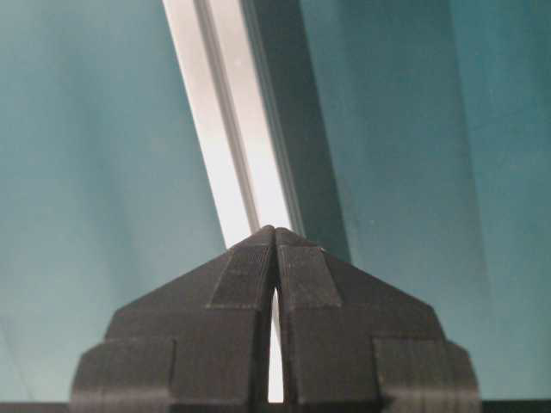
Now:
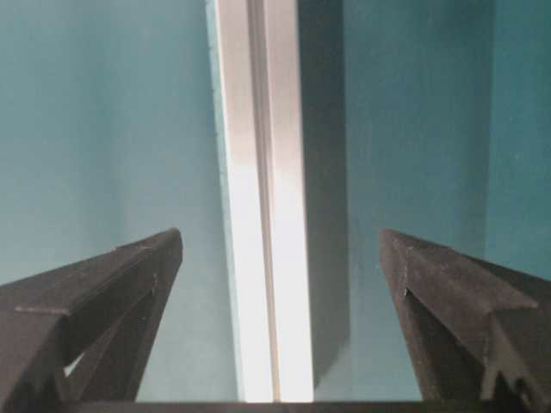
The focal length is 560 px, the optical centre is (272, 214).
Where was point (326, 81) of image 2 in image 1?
[290, 41]
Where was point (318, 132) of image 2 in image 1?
[291, 92]
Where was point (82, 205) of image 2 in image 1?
[85, 199]
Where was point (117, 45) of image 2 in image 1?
[91, 43]
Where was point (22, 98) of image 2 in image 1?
[15, 108]
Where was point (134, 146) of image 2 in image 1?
[123, 136]
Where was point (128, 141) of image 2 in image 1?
[117, 132]
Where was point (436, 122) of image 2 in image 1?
[403, 62]
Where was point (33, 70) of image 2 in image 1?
[20, 80]
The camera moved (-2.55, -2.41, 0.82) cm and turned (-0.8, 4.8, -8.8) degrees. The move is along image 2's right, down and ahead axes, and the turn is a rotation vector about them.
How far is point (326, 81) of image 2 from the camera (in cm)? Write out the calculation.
In image 1: (290, 41)
Lens distortion: small
With the camera's turn undone = (290, 41) rotated by (0.8, -4.8, 8.8) degrees = (270, 34)
Shift in x = 270 − 326 = -56 px
Pixels from centre = 270 − 272 = -2 px
Depth = (focal length × move right − pixels from centre × move ahead) / shift = (560 × (-2.55) − (-2) × 0.82) / (-56) = (-1428 − (-1.64)) / (-56) = -1426.36 / (-56) = 25.5 cm
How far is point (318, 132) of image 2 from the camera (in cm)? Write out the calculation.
In image 1: (291, 92)
Lens distortion: small
With the camera's turn undone = (291, 92) rotated by (0.8, -4.8, 8.8) degrees = (263, 85)
Shift in x = 263 − 318 = -55 px
Pixels from centre = 263 − 272 = -9 px
Depth = (focal length × move right − pixels from centre × move ahead) / shift = (560 × (-2.55) − (-9) × 0.82) / (-55) = (-1428 − (-7.38)) / (-55) = -1420.62 / (-55) = 25.8 cm
